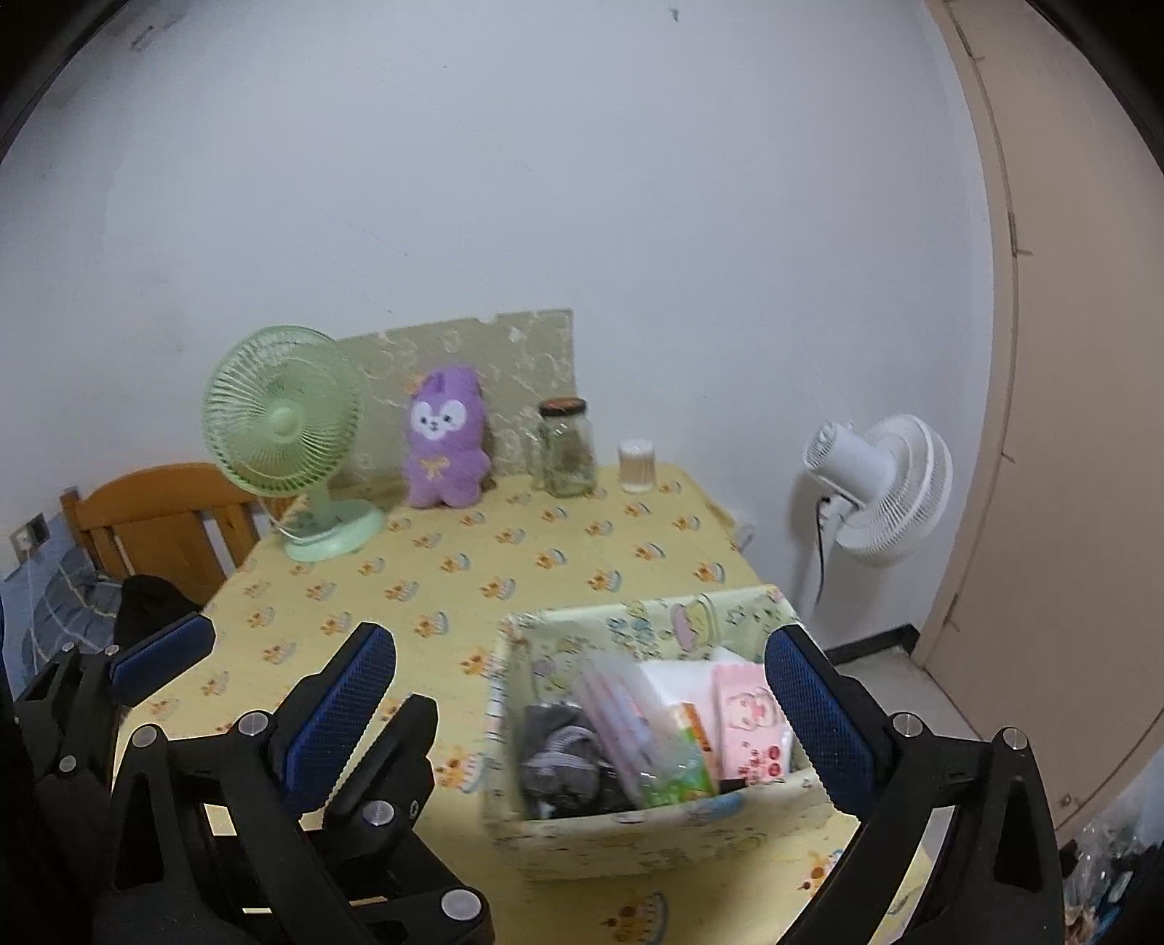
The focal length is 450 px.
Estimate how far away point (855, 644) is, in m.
1.10
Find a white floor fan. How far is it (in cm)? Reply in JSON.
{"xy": [881, 487], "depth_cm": 63.3}
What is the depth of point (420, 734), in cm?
10.0
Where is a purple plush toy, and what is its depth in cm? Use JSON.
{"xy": [441, 451], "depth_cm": 64.2}
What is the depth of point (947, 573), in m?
0.95
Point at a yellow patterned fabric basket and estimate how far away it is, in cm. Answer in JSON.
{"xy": [509, 821], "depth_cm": 15.6}
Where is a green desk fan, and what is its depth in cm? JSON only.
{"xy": [290, 437], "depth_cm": 44.1}
